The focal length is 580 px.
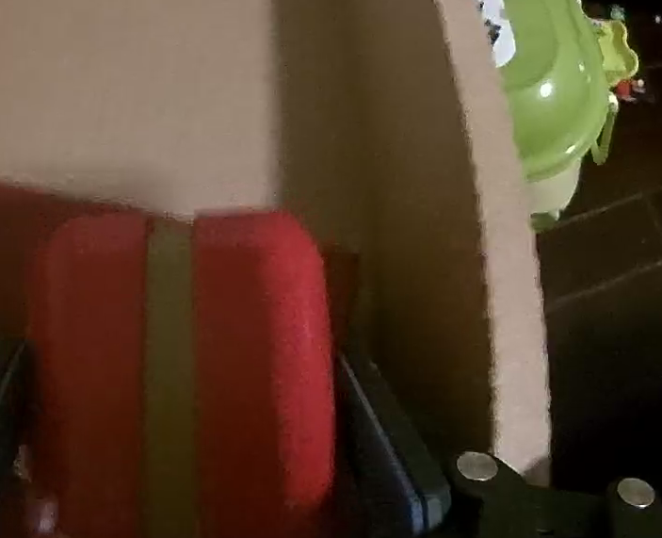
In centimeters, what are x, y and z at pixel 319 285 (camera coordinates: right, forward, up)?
(-0.2, 10.5, -0.3)

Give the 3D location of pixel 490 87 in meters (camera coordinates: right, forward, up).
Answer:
(0.038, 0.124, 0.039)

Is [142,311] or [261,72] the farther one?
[261,72]

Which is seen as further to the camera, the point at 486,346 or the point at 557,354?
the point at 557,354

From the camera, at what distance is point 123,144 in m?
0.23

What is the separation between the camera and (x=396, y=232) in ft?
0.59

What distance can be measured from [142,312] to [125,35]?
0.21 metres

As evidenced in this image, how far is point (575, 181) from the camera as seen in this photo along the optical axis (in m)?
0.46

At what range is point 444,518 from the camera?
0.08 metres

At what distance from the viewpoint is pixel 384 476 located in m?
0.09

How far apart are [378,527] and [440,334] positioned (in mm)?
58

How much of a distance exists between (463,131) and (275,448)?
7.6cm

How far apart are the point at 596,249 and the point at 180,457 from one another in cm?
68.2

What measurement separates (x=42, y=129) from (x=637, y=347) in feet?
2.21

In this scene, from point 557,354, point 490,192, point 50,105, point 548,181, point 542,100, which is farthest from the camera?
point 557,354

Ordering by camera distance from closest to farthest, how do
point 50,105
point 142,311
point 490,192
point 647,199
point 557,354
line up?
point 142,311 → point 490,192 → point 50,105 → point 557,354 → point 647,199

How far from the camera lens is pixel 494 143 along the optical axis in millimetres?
119

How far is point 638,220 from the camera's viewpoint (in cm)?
68.2

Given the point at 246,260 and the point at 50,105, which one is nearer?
the point at 246,260

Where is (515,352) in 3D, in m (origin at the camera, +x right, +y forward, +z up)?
(0.035, 0.105, -0.016)

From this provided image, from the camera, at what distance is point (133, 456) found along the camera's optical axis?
8.4 centimetres

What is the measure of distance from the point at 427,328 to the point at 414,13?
0.09 m

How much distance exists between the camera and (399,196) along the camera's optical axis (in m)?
0.18
